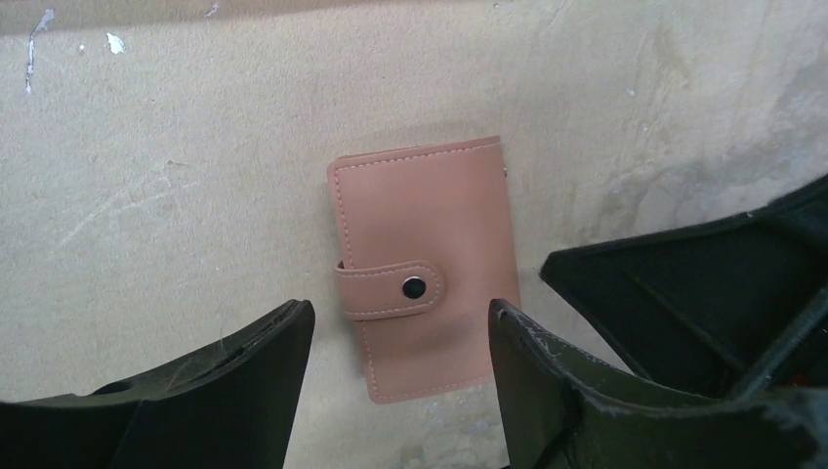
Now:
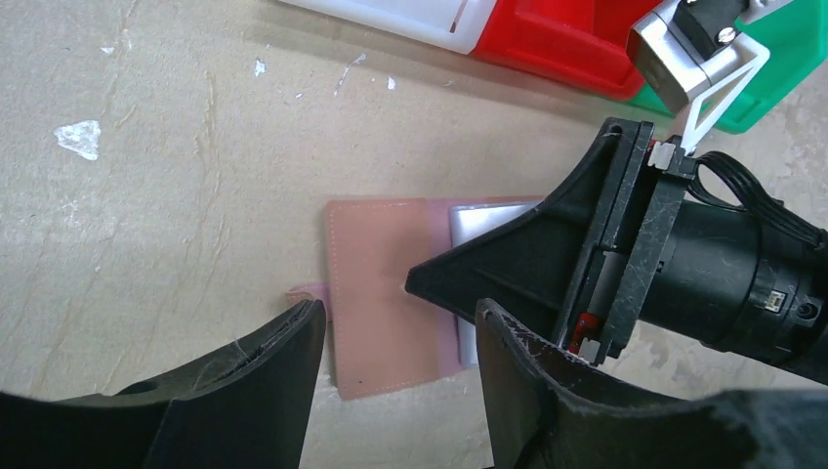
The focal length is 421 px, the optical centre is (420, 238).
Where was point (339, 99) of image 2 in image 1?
[38, 96]
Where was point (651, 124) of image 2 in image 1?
moved
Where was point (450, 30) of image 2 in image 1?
out of view
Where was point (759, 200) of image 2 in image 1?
moved
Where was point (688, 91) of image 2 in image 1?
moved
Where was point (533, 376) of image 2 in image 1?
on the gripper
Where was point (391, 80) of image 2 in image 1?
[112, 38]
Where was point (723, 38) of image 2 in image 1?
moved
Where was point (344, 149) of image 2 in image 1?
[77, 168]
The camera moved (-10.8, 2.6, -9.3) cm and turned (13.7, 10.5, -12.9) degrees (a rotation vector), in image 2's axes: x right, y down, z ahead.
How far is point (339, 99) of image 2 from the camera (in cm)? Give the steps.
In image 1: (38, 96)
Lens distortion: small
Corrected for the turn = (38, 96) rotated by (-13.7, -10.5, 12.9) degrees = (-50, 86)
Disparity in x = -50 - 339 = -389 px
Pixels from centre = -50 - 420 = -470 px
Depth = (focal length × move right - pixels from centre × move ahead) / disparity = (421 × (-10.8) - (-470) × (-9.3)) / (-389) = (-4546.8 - 4371) / (-389) = -8917.8 / (-389) = 22.9 cm
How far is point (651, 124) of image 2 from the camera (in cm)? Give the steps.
In image 1: it moved, so can't triangulate
Depth ≈ 15.1 cm
